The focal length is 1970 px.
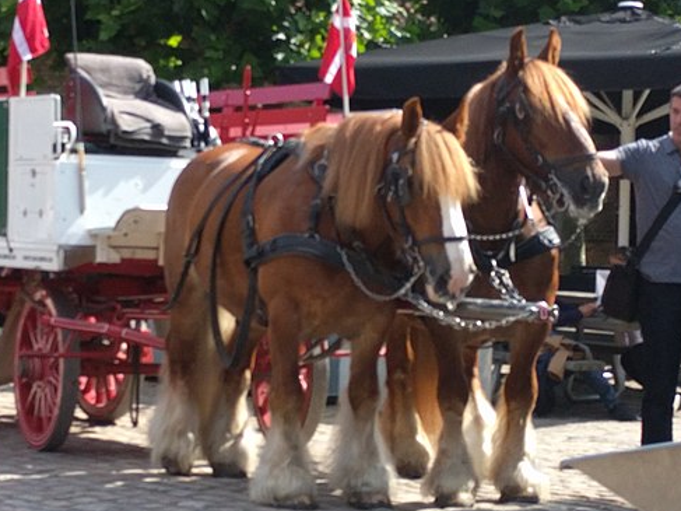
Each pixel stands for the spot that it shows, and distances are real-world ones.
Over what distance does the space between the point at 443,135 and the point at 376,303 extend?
843mm

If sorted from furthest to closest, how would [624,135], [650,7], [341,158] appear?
1. [650,7]
2. [624,135]
3. [341,158]

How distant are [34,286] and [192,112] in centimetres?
132

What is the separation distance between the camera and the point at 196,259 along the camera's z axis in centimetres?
935

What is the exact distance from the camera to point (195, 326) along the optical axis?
31.4ft

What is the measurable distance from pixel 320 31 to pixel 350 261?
25.3 ft

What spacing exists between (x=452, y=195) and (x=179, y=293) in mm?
2080

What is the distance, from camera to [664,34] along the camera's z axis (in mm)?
12745

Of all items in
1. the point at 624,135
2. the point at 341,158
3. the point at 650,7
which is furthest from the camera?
the point at 650,7

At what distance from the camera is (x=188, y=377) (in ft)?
31.4

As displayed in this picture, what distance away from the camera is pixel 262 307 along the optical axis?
8.89 metres

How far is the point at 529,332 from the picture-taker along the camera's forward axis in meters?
8.62

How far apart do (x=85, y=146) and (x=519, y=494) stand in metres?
3.06

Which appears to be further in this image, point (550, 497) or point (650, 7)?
point (650, 7)

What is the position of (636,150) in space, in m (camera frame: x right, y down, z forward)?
(1.28, -0.45, 8.54)

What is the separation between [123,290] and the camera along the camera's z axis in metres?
10.6

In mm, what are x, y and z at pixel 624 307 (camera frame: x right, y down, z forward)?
(1216, 221, 8490)

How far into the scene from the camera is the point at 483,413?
29.3 ft

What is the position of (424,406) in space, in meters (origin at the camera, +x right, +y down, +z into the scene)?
(0.40, 0.72, 9.37)

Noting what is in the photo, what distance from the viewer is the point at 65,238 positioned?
9.74 metres

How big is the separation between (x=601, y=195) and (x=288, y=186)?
55.2 inches

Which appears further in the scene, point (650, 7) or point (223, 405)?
point (650, 7)

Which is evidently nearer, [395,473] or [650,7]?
[395,473]
